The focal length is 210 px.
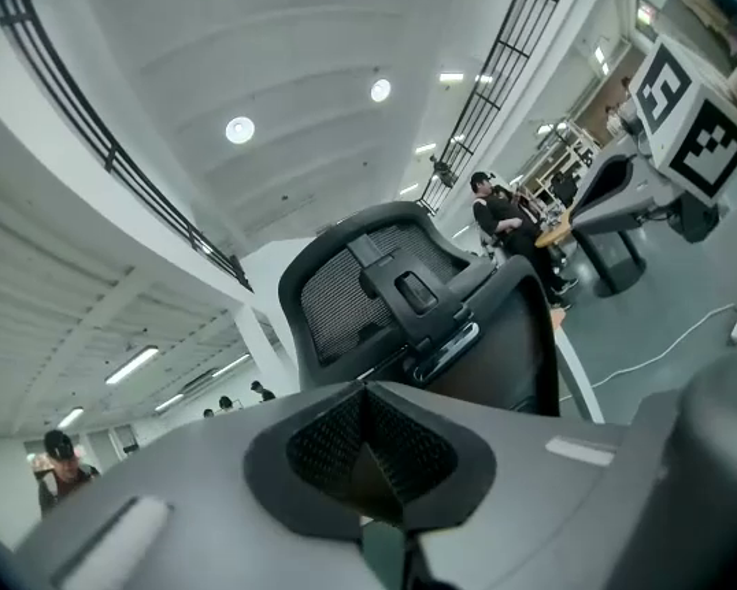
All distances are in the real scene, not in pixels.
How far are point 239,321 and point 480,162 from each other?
550.3cm

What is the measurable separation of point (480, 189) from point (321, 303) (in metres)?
2.231

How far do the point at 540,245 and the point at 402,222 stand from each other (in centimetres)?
174.3

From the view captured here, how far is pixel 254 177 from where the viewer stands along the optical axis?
13.611 ft

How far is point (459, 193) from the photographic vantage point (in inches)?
186.46

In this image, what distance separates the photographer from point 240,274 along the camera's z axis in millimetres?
3467

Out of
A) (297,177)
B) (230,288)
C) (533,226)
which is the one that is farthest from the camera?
(297,177)

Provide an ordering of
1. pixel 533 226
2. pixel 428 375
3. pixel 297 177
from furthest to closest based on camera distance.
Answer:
pixel 297 177
pixel 533 226
pixel 428 375

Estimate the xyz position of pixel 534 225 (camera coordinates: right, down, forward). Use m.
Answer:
(1.651, -0.666, 1.656)

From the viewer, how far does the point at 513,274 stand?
10.67 inches

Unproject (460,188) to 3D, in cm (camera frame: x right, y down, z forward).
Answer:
(234.9, -266.9, 457.1)

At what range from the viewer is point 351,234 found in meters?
0.280

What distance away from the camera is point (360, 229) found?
11.10 inches

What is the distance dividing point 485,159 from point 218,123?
17.973ft

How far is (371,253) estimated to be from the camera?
267 mm

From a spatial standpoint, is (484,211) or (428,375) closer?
(428,375)

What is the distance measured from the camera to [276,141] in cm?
370.4

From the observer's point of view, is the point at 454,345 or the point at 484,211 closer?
the point at 454,345

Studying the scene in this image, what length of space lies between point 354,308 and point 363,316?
0.057ft

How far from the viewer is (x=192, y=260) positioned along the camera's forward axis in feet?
5.047

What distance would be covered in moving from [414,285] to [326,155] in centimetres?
617.0

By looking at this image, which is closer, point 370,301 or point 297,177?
point 370,301

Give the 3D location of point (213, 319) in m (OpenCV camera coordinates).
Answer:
(-2.352, 0.406, 2.691)
